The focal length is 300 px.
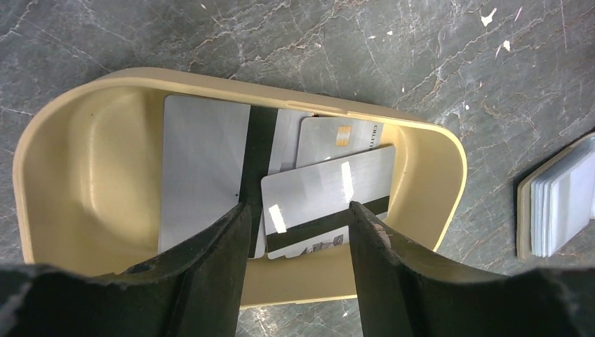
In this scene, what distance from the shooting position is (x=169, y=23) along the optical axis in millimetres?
125

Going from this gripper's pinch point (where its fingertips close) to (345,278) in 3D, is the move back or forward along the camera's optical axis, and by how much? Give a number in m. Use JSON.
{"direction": "forward", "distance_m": 0.025}

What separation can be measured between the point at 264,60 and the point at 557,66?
0.669 ft

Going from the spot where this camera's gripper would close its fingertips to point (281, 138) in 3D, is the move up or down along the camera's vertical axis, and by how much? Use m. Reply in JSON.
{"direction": "up", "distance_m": 0.033}

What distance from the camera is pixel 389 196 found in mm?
187

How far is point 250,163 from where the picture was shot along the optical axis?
146mm

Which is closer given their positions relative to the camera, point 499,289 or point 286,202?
point 499,289

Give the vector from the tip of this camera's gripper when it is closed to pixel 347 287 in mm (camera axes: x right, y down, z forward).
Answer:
(27, 47, 20)

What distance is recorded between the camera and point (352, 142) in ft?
0.533

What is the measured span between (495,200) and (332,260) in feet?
0.505

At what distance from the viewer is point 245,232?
0.132m

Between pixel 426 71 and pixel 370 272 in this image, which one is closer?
pixel 370 272

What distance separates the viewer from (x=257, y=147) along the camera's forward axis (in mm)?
144

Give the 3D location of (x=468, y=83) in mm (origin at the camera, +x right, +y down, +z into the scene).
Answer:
(103, -53, 188)

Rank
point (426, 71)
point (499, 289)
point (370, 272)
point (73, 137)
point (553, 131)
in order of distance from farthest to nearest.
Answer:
1. point (553, 131)
2. point (426, 71)
3. point (73, 137)
4. point (370, 272)
5. point (499, 289)

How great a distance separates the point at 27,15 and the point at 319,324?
0.810ft

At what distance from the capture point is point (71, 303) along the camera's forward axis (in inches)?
1.50

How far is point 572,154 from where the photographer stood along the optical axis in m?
0.241

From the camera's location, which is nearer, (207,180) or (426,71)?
(207,180)

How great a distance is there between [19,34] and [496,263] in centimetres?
36.5

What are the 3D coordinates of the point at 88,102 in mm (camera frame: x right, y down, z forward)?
(-86, -27, 121)

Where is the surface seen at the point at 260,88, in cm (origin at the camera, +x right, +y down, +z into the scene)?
(-1.8, -3.4, 12.9)

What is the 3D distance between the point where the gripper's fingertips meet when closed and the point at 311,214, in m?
0.024

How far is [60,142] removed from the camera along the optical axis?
11.4 centimetres

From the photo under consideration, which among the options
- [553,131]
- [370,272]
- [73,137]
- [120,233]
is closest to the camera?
[370,272]

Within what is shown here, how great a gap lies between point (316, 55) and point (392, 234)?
0.316ft

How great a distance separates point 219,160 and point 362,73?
88 millimetres
